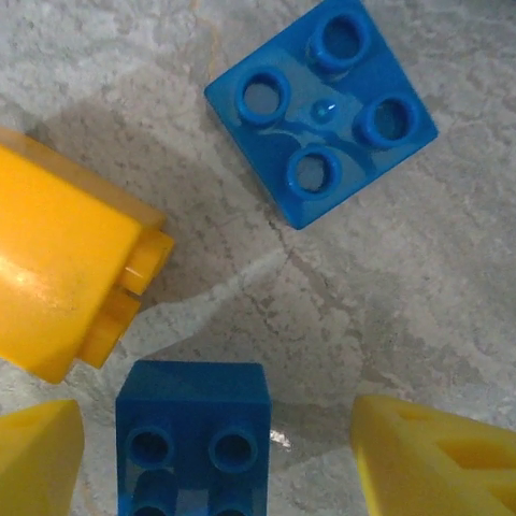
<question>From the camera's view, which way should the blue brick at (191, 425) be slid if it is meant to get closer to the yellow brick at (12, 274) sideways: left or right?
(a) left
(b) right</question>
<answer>(a)</answer>
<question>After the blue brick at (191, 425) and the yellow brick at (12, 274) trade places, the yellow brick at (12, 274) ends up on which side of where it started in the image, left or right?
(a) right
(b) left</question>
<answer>(a)</answer>
